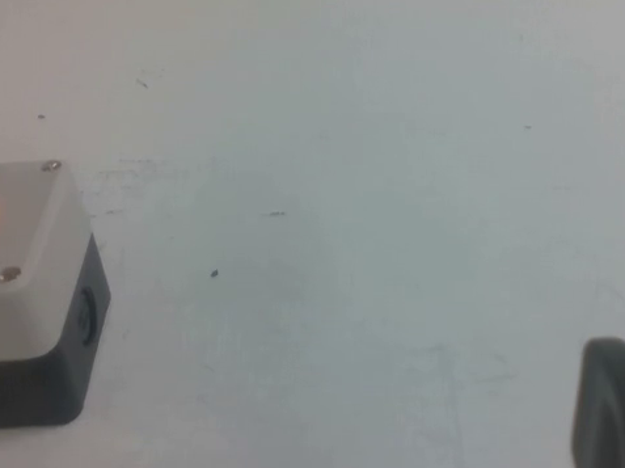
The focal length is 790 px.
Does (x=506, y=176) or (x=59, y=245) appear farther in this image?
(x=506, y=176)

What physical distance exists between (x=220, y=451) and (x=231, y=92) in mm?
256

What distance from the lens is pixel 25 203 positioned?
0.914 feet

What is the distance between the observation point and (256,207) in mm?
384

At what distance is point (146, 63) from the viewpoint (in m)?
0.510

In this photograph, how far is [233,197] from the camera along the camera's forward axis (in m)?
0.392

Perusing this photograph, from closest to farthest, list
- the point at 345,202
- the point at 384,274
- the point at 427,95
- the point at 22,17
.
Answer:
the point at 384,274 < the point at 345,202 < the point at 427,95 < the point at 22,17

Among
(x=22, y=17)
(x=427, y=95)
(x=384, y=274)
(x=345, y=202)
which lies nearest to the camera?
(x=384, y=274)

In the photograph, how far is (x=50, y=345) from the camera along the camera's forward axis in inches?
10.52

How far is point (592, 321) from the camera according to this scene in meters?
0.309

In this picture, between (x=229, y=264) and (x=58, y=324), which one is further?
(x=229, y=264)

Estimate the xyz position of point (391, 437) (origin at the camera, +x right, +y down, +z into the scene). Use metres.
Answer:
(0.027, 0.071, 0.274)

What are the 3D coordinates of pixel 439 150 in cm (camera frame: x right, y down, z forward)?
(6.6, -4.4, 41.0)

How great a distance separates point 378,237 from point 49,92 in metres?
0.246

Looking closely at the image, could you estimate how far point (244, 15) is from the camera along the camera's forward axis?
1.830ft

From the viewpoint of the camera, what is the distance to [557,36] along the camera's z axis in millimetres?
499

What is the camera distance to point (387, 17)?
53.9cm

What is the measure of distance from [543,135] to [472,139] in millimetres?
37

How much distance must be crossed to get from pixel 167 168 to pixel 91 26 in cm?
19.6

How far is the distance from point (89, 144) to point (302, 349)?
0.199 metres

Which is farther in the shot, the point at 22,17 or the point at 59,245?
the point at 22,17

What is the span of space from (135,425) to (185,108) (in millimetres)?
226

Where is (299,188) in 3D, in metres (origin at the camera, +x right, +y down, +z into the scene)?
(-0.007, -0.023, 0.394)
